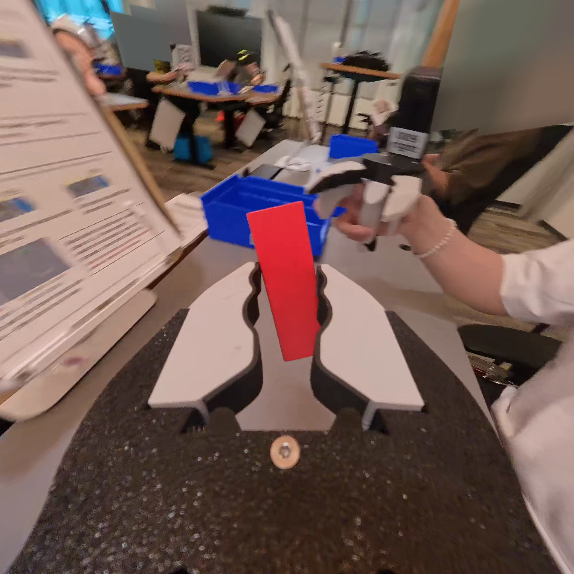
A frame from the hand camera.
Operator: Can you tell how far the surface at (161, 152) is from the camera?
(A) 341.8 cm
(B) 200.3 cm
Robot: (A)
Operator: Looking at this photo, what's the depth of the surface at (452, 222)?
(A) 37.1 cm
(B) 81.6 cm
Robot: (A)
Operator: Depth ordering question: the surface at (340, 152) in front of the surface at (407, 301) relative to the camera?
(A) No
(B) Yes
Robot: (A)
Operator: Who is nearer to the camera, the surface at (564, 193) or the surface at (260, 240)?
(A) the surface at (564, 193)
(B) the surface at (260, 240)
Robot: (B)
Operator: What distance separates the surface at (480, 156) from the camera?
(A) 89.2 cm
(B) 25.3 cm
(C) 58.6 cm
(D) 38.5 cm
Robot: (A)
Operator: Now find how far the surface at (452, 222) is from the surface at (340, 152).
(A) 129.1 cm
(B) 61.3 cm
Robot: (A)
